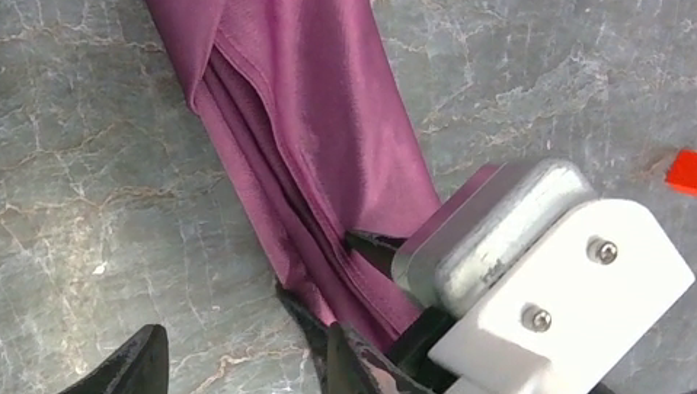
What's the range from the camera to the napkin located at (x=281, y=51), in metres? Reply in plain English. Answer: The napkin located at (x=281, y=51) lies at roughly 0.25 metres from the camera.
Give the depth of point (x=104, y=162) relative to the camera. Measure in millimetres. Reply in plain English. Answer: Looking through the camera, point (x=104, y=162) is about 224 millimetres away.
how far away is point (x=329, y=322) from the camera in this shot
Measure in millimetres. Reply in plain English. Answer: From the lens, point (x=329, y=322) is about 302 millimetres away.
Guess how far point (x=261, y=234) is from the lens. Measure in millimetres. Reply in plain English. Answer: The camera is separated from point (x=261, y=234) by 275 millimetres.
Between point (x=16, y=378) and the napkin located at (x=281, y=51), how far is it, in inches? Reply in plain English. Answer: Taking depth into account, the napkin located at (x=281, y=51) and point (x=16, y=378) are 7 inches apart.
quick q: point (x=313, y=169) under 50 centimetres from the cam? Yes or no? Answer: Yes
